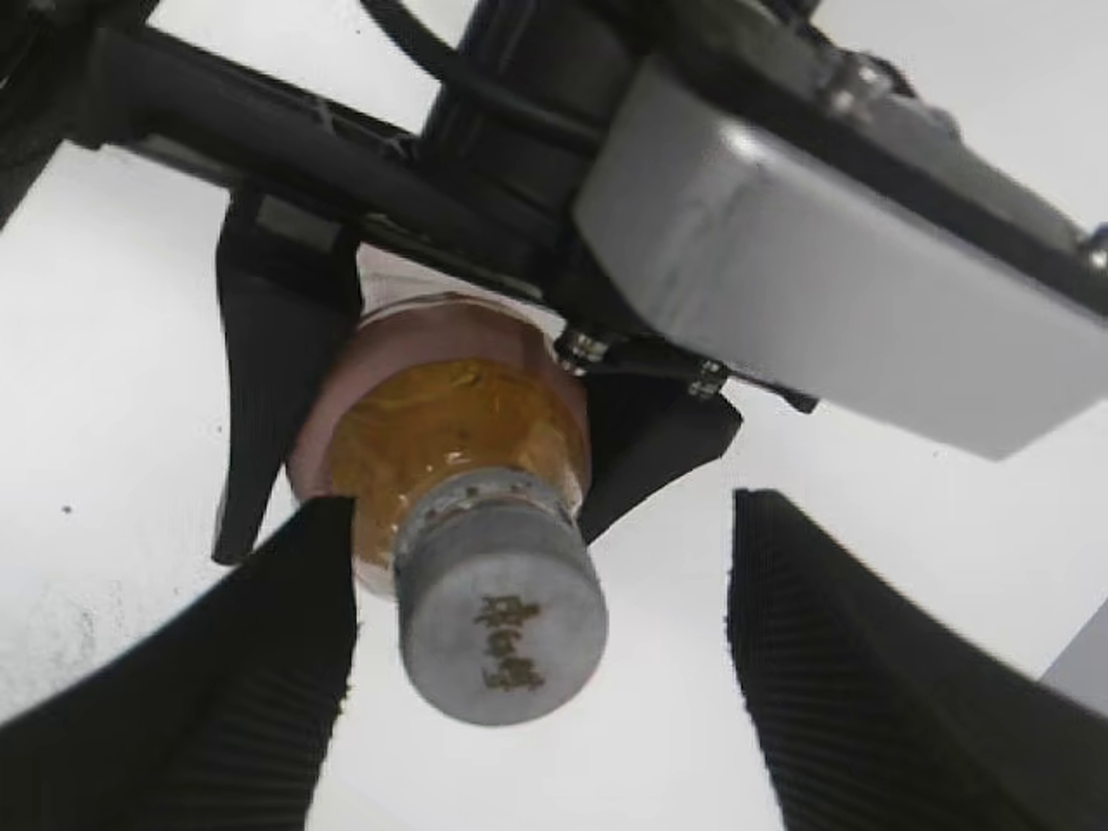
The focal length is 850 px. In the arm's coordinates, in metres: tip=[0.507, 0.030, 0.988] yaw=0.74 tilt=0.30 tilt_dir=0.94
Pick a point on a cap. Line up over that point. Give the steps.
Cap: pixel (504, 625)
Where the gripper would land: (549, 561)
Gap right in the picture: about -0.008 m
Gap up in the picture: about -0.005 m
Picture right, in the arm's axes = (cos(yaw), sin(yaw)) = (cos(0.74), sin(0.74)) = (0.738, 0.674)
Picture up, in the arm's axes = (-sin(yaw), cos(yaw)) = (-0.674, 0.738)
Move = gap right * picture right + gap up * picture up = -0.008 * (0.738, 0.674) + (-0.005) * (-0.674, 0.738) = (-0.003, -0.009) m
New position = tip + move = (0.507, 0.030) + (-0.003, -0.009) = (0.504, 0.021) m
Length of the move = sqrt((-0.003)^2 + (-0.009)^2) = 0.009 m
Lined up before moving (within 0.02 m)? 0.009 < 0.02, so yes
